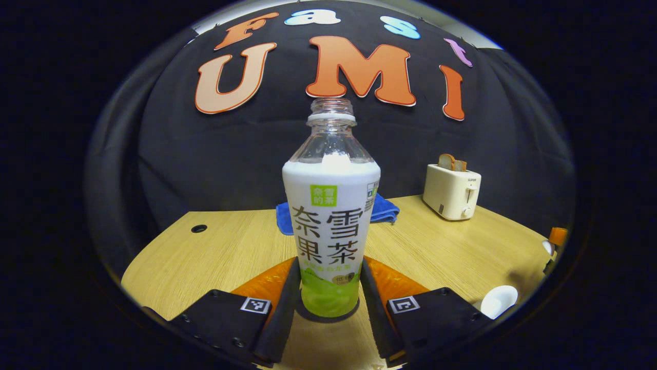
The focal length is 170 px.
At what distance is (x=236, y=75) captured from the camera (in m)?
0.248

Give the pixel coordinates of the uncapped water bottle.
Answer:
(328, 216)

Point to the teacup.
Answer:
(499, 301)

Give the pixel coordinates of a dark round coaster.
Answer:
[328,319]
